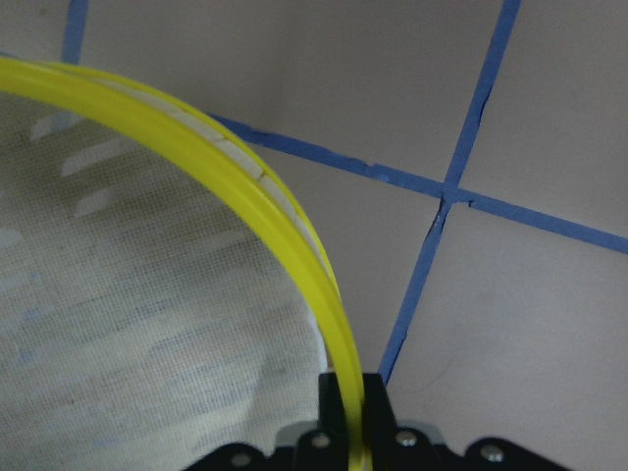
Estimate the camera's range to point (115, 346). 16.7 cm
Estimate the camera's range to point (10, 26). 25.4 cm
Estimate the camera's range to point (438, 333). 30.9 cm
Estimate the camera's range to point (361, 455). 13.7 cm
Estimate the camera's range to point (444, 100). 27.1 cm
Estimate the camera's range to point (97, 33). 25.7 cm
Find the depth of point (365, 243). 29.2 cm
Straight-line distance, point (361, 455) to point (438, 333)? 18.4 cm
